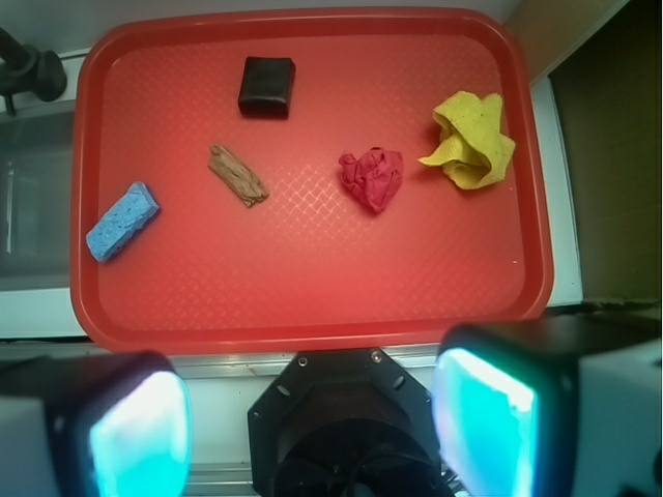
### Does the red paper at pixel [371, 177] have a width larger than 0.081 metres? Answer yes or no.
no

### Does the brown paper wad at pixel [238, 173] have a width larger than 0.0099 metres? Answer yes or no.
yes

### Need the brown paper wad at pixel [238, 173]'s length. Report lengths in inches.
2.6 inches

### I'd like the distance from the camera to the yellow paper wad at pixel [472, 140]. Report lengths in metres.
0.265 metres

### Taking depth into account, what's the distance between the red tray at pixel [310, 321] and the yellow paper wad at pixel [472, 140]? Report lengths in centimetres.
19.8 centimetres

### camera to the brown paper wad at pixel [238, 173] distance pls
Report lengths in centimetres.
29.4 centimetres

